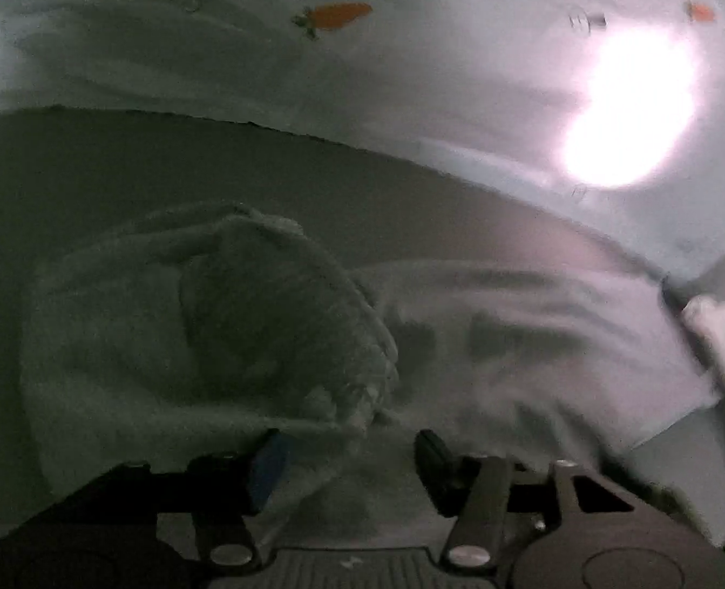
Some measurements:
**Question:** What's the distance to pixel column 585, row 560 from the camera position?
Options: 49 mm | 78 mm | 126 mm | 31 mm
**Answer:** 49 mm

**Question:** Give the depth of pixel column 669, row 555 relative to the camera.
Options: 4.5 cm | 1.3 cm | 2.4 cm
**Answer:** 4.5 cm

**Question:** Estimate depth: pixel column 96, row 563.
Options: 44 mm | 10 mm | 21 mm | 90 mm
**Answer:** 44 mm

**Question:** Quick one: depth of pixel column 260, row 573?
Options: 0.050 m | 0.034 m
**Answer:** 0.050 m

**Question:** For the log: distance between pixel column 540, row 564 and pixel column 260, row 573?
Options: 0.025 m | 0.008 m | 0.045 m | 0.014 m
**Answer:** 0.045 m

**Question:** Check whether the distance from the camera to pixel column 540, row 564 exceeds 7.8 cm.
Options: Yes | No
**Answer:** No

